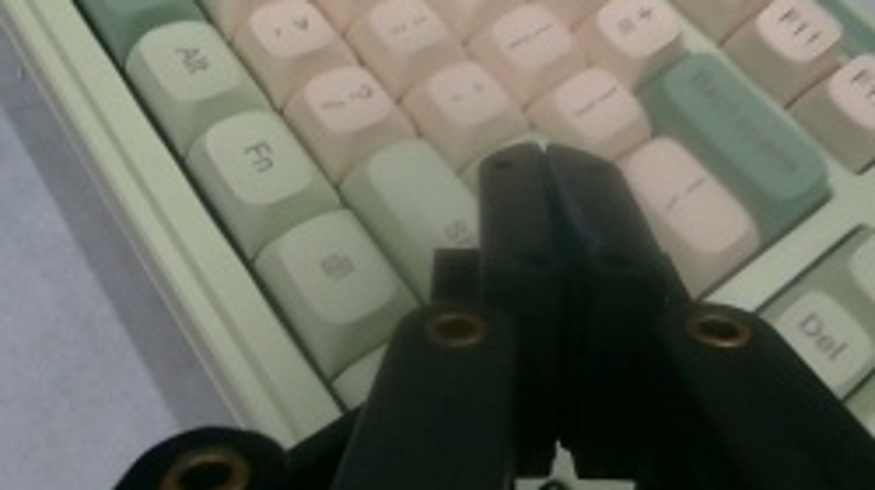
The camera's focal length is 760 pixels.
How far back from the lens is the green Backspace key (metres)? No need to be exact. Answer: 0.14 meters
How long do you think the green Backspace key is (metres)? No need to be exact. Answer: 0.04 meters
